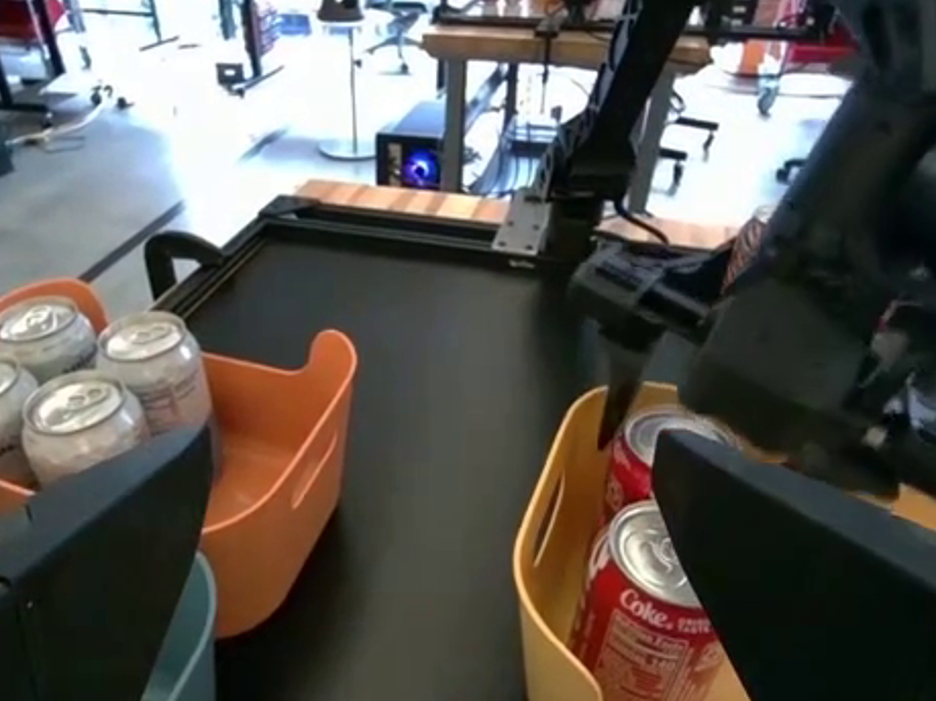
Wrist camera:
Q1. Closer to the jaws, the red can at pixel <643, 638> or is it the orange bin at pixel <280, 408>?
A1. Should be the red can.

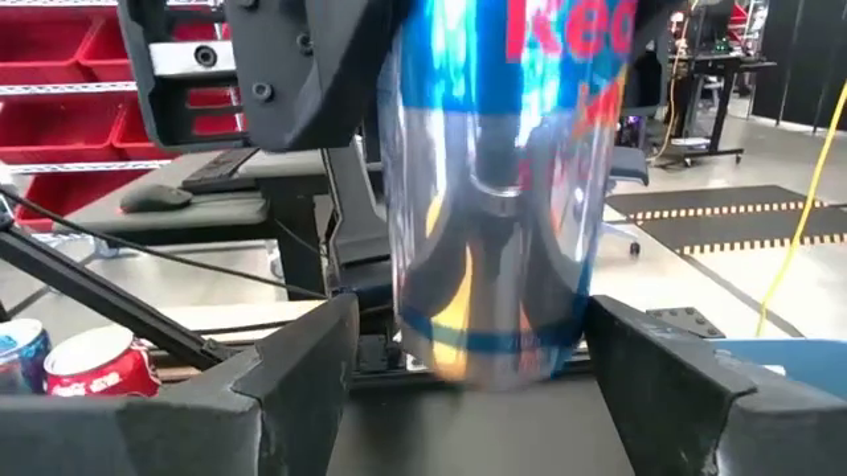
Q2. Closer to the jaws, the blue can at pixel <500, 87> or is it the soda can at pixel <98, 364>?
A2. Should be the blue can.

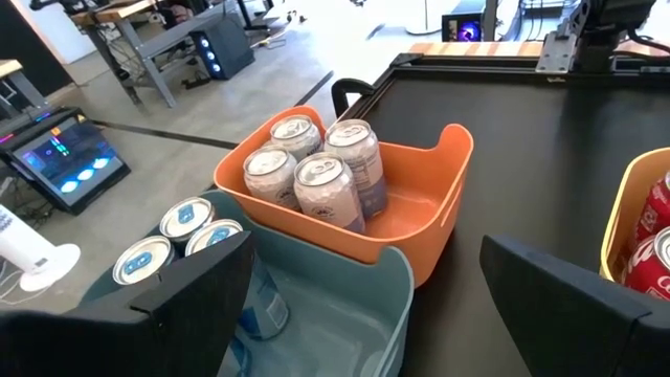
Q3. Closer to the jaws, the red can at pixel <647, 270> or is it the orange bin at pixel <424, 172>?
A3. Should be the red can.

